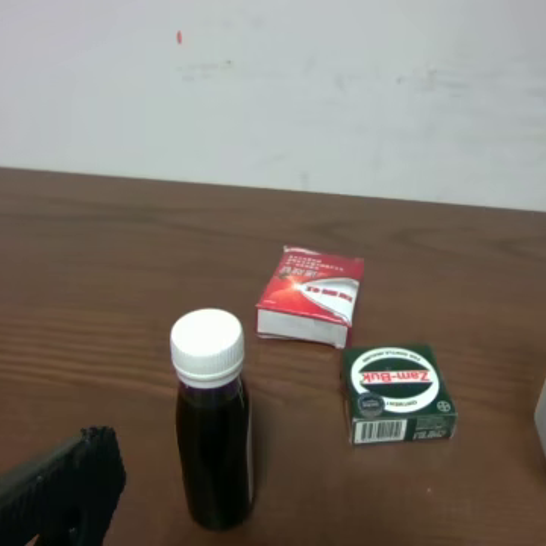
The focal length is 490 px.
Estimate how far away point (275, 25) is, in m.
0.522
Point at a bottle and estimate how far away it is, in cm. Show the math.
Pixel: (213, 411)
Edges: (175, 422), (250, 417)
Span in pixels = sqrt((250 - 175)**2 + (422 - 417)**2) = 75 px
Actual span ~ 3.2 cm
Depth = focal length * actual span / span in pixels = 490 * 3.2 / 75 = 20.9 cm
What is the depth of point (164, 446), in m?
0.285
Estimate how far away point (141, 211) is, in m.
0.540
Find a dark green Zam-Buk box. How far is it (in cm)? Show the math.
Pixel: (402, 410)
Edges: (349, 397), (446, 389)
Span in pixels = sqrt((446 - 349)**2 + (397 - 389)**2) = 97 px
Actual span ~ 6.1 cm
Depth = focal length * actual span / span in pixels = 490 * 6.1 / 97 = 30.8 cm
